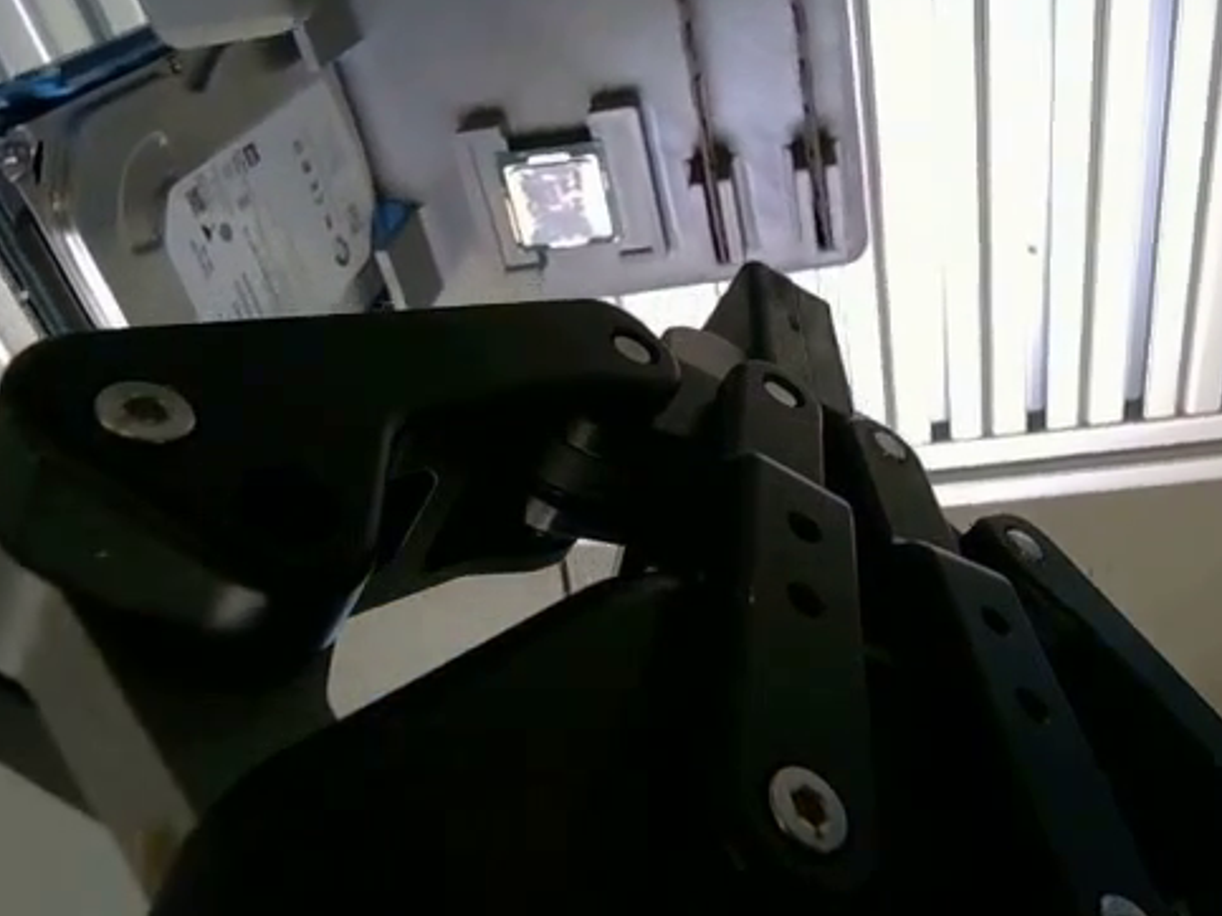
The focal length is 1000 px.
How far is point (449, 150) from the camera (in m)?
0.350
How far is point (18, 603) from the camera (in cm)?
7.0
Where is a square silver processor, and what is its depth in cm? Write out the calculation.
Pixel: (557, 188)
Edge pixels: (506, 205), (612, 190)
Size in pixels = √((612 - 506)² + (205 - 190)²) = 107 px
Actual size ≈ 3.8 cm
Distance = focal length × actual size / size in pixels = 1000 × 3.8 / 107 = 35.5 cm
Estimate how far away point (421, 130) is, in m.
0.346
